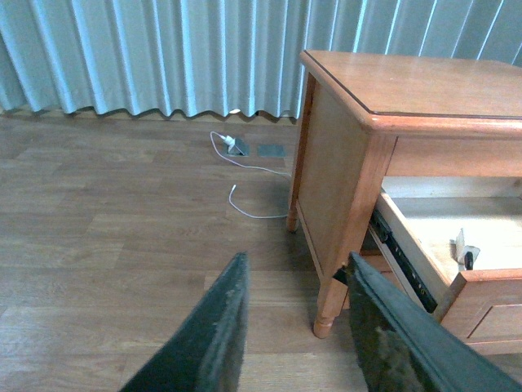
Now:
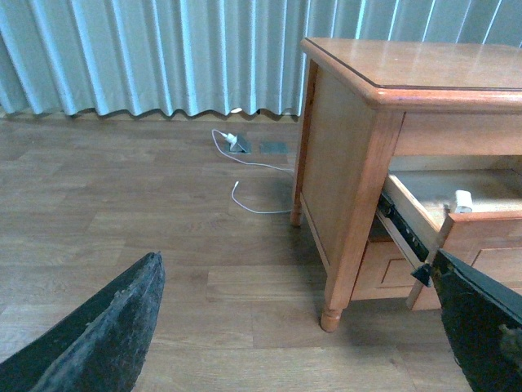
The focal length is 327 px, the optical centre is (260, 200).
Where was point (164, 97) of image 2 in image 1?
[163, 97]
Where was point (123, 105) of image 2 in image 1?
[122, 104]
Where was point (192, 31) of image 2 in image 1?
[192, 32]
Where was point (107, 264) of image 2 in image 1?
[105, 266]
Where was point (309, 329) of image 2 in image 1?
[302, 335]
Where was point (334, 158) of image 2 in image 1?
[330, 172]
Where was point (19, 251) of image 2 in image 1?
[19, 253]
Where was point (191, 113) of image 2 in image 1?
[189, 113]
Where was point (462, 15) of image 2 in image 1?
[459, 24]
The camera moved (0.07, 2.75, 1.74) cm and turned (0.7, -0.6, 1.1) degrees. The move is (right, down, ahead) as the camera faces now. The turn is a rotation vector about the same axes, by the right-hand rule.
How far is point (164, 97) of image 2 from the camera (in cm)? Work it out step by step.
In image 1: (163, 97)
Lens distortion: small
With the camera's turn undone = (163, 97) rotated by (-0.7, 0.6, -1.1) degrees = (165, 104)
Disparity in y = 104 - 97 = 7 px, too small to triangulate
Estimated depth ≈ 165.7 cm
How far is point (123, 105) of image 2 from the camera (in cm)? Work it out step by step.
In image 1: (122, 104)
Lens distortion: small
With the camera's turn undone = (122, 104) rotated by (-0.7, 0.6, -1.1) degrees = (125, 111)
Disparity in y = 111 - 105 = 6 px, too small to triangulate
Estimated depth ≈ 169.4 cm
